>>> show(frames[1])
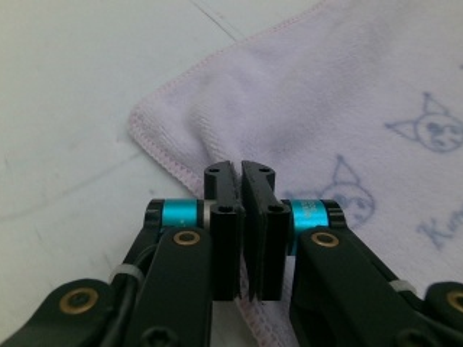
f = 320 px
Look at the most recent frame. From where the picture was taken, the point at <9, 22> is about 17.2 centimeters away.
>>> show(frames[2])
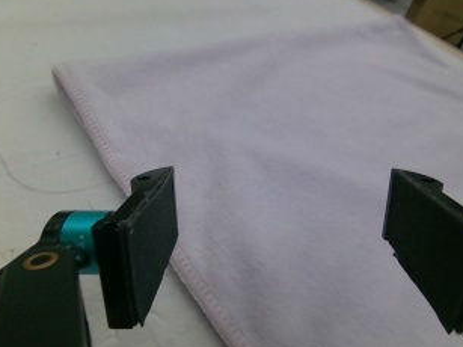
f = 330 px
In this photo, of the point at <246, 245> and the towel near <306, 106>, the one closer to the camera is the point at <246, 245>.
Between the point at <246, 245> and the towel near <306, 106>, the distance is 13.4 centimeters.
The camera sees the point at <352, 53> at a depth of 33.1 centimeters.
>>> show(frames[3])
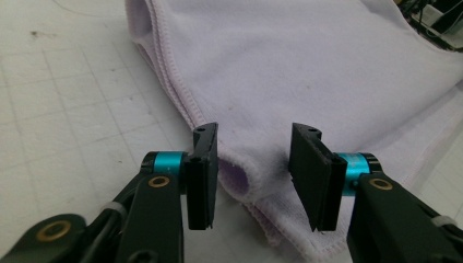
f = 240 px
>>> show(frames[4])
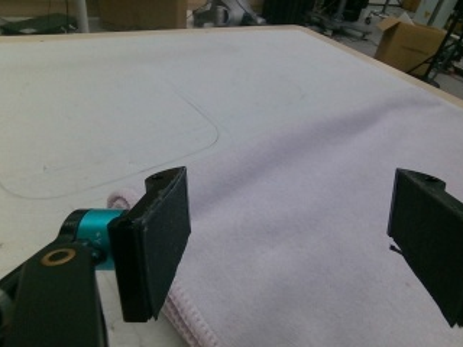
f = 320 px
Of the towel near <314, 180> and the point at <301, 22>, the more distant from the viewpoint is the point at <301, 22>.
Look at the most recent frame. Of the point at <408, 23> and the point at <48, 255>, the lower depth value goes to the point at <48, 255>.
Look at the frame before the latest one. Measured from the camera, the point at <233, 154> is 10.4 centimeters away.
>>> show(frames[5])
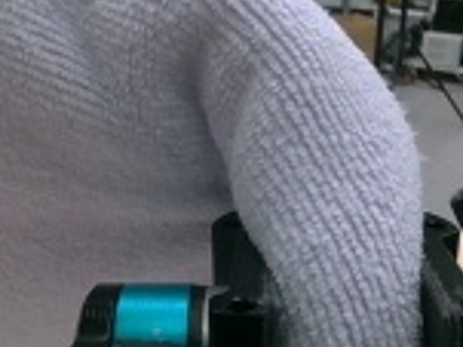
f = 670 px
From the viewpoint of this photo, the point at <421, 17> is 333.9 centimeters away.
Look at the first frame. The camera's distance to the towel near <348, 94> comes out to 13.7 centimeters.
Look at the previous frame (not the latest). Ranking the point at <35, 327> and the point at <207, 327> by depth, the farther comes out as the point at <207, 327>.
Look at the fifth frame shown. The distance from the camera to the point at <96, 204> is 10.7 centimeters.
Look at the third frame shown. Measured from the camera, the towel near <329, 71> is 21.9 centimeters away.
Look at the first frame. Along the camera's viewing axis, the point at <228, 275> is 8.0 centimeters out.
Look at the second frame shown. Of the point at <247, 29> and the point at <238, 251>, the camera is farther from the point at <247, 29>.
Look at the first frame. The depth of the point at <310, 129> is 12.3 centimeters.
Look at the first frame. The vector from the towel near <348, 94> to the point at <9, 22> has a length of 19.0 centimeters.
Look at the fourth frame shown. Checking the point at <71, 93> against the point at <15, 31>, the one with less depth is the point at <71, 93>.
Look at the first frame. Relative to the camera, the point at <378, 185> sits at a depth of 10.4 centimeters.
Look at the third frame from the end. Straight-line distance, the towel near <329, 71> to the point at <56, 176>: 21.7 centimeters.
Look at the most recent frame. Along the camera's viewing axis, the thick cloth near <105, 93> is 9.7 centimeters out.
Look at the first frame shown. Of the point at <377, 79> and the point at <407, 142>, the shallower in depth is the point at <407, 142>.
